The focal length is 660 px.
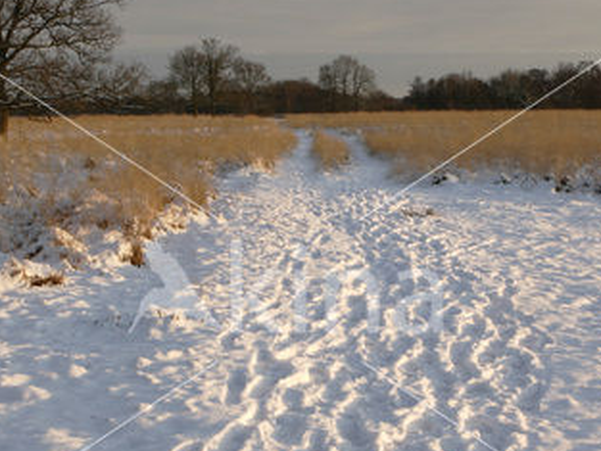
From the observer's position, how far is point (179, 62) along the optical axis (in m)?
68.8

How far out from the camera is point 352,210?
14.0 meters

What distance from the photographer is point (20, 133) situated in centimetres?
2063

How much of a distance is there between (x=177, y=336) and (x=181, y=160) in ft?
39.0

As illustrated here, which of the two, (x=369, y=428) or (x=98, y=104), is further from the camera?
(x=98, y=104)

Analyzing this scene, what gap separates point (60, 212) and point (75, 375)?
5.35 metres

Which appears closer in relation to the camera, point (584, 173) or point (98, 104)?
point (584, 173)

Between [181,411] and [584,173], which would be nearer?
[181,411]

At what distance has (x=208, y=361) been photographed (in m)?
5.28

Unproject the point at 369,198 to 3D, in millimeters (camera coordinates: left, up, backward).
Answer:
(-1636, 611, -15884)

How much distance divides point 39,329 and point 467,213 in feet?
32.3

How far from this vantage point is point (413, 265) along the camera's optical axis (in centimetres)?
883

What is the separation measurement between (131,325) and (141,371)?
1.07 meters

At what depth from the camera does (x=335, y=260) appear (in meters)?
9.23

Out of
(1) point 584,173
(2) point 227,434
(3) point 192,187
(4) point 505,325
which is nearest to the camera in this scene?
(2) point 227,434

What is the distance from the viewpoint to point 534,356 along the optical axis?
220 inches

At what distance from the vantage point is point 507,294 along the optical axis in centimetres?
751

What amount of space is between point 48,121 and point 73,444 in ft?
64.7

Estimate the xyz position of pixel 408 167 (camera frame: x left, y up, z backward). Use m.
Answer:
(-3.21, 1.69, -20.15)

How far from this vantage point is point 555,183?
55.1 ft

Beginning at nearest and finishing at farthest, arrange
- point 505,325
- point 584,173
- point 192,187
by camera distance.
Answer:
point 505,325, point 192,187, point 584,173

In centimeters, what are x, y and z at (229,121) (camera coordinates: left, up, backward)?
(464, 665, -4386)

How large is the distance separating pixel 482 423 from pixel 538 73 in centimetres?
8318
